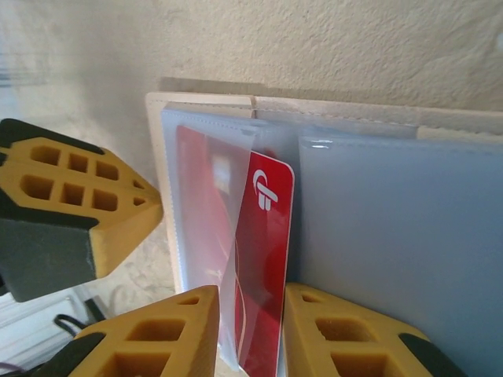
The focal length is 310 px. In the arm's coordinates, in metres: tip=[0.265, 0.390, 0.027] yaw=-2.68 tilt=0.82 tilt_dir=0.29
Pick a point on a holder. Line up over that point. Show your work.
Holder: pixel (205, 100)
Where the gripper would land: (256, 295)
Error right in the picture: about -0.035 m
Error up in the picture: about 0.055 m
Picture right, in the arm's axes = (cos(yaw), sin(yaw)) = (cos(-2.68), sin(-2.68)) = (-0.895, -0.445)
Picture up, in the arm's axes = (-sin(yaw), cos(yaw)) = (0.445, -0.895)
Move = error right * picture right + error up * picture up = -0.035 * (-0.895, -0.445) + 0.055 * (0.445, -0.895) = (0.056, -0.034) m
Goal = tip + move = (0.265, 0.390) + (0.056, -0.034) = (0.321, 0.356) m
Length of the move = sqrt(0.056^2 + (-0.034)^2) = 0.066 m
Lined up before the move (within 0.02 m)? 0.066 >= 0.02, so no
